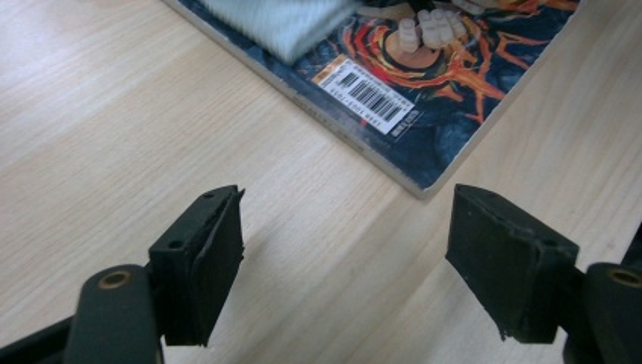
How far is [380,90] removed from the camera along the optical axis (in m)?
0.136

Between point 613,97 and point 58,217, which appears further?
point 613,97

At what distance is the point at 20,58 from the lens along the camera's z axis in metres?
0.147

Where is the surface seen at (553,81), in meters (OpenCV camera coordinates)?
(0.107, -0.046, 0.150)

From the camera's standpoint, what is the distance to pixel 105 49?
15.1 centimetres

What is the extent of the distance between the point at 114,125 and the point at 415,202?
0.125 m

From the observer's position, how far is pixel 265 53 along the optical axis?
0.142 m

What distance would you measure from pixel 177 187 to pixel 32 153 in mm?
60

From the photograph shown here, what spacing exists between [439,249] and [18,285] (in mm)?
142

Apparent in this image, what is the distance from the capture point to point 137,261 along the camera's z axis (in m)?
0.112

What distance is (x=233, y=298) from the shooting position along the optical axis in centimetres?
10.8

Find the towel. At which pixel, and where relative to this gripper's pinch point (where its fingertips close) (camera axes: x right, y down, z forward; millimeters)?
[280,23], offset (-27, -75, 25)

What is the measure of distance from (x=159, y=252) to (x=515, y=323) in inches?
2.88

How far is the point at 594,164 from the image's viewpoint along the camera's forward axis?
0.133 metres

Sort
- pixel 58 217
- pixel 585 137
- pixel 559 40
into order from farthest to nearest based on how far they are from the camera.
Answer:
pixel 559 40, pixel 585 137, pixel 58 217

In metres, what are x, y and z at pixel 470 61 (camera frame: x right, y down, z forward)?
(0.065, -0.053, 0.143)

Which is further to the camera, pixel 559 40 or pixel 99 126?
pixel 559 40

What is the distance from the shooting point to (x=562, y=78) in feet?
0.494
